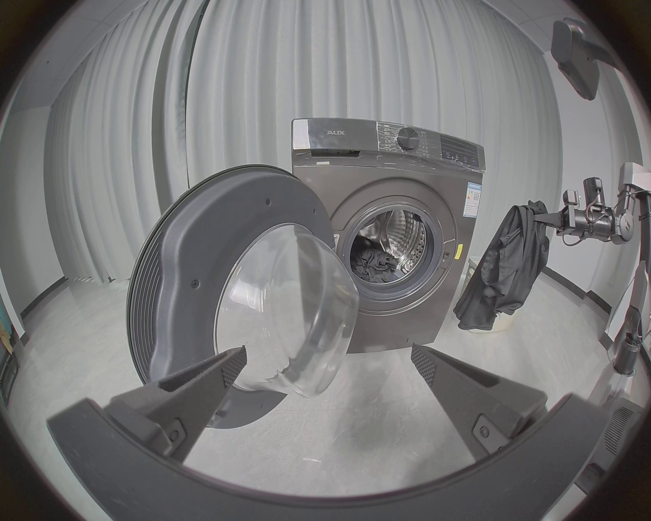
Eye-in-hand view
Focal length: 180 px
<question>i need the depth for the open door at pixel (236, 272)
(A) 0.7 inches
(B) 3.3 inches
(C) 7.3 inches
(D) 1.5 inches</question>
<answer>C</answer>
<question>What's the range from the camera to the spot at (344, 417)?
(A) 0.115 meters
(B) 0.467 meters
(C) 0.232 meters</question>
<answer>B</answer>
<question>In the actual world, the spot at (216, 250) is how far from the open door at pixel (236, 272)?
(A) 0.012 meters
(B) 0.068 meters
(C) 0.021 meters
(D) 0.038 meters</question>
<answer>D</answer>
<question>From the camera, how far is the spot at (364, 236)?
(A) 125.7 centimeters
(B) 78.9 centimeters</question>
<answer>B</answer>
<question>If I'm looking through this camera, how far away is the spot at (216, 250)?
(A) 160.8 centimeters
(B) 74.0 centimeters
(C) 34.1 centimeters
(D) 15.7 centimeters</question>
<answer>D</answer>
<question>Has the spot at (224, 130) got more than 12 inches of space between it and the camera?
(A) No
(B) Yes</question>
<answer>B</answer>
